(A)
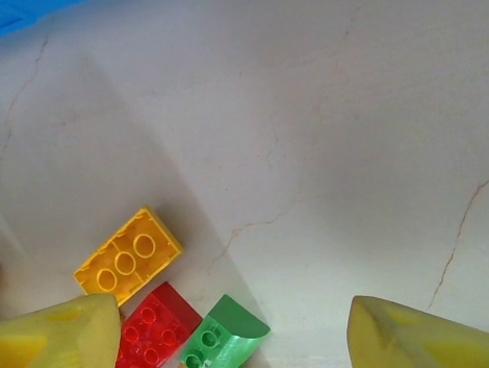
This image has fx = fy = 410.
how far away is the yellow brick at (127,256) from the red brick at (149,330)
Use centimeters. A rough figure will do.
about 4 cm

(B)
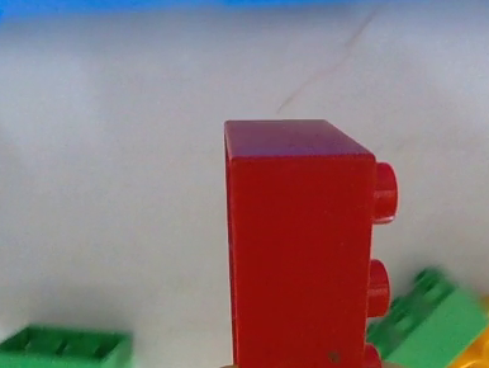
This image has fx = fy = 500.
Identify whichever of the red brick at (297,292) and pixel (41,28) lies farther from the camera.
pixel (41,28)

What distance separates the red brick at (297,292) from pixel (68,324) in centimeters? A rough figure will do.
about 18 cm

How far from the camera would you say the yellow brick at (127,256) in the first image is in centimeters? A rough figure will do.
about 22 cm

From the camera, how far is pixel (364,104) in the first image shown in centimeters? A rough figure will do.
about 20 cm

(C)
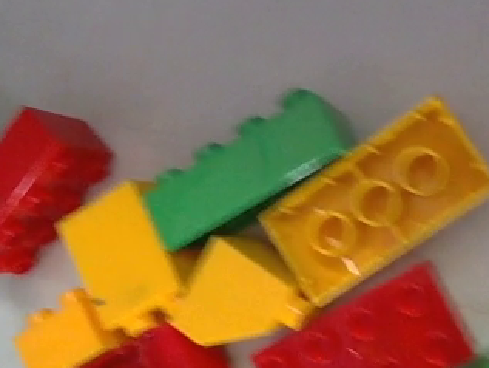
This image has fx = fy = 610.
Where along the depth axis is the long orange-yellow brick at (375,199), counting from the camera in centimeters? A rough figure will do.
about 17 cm

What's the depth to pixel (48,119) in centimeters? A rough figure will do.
about 22 cm

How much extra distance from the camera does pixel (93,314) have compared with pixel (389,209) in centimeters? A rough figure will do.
about 3 cm

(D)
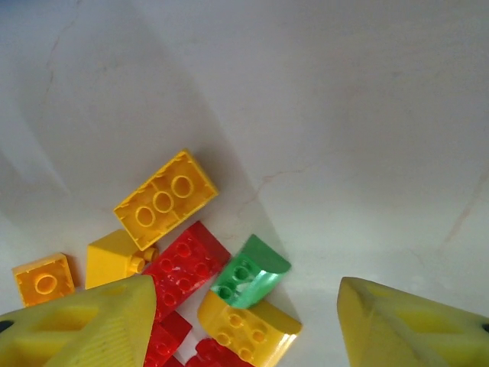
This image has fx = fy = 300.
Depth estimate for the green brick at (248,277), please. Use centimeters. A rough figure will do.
about 16 cm

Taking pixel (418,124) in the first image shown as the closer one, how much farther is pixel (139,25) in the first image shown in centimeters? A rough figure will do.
about 3 cm

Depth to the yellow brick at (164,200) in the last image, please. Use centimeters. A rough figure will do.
about 18 cm

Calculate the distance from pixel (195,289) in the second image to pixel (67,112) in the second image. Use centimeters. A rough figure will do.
about 9 cm

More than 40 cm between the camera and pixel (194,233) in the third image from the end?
no

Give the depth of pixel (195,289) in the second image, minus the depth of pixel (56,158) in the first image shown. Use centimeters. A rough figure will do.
-4 cm

